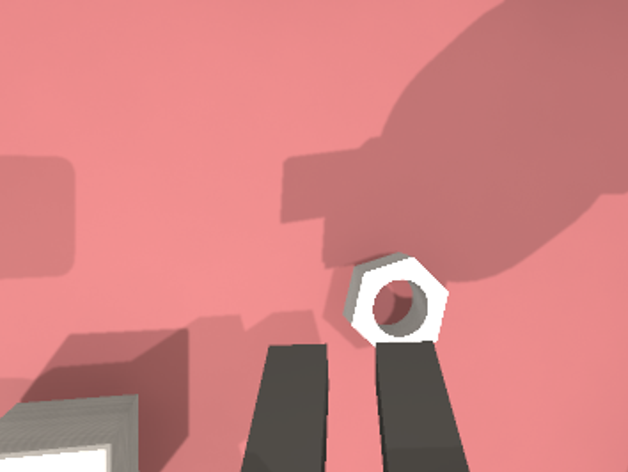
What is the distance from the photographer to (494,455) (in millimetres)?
160

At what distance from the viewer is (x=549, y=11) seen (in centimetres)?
15.2

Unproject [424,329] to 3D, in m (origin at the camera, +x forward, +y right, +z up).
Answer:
(0.140, 0.032, -0.027)

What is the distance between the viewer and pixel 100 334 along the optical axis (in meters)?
0.14

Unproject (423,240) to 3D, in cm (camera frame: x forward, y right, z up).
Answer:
(15.2, 3.5, -0.1)

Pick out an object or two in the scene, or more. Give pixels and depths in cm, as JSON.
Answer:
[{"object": "nut", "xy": [421, 304], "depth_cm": 14.5}]

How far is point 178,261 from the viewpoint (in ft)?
0.47

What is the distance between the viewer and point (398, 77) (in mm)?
147

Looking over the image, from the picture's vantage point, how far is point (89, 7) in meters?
0.14

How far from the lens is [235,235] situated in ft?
0.47

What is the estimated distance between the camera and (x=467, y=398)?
158mm
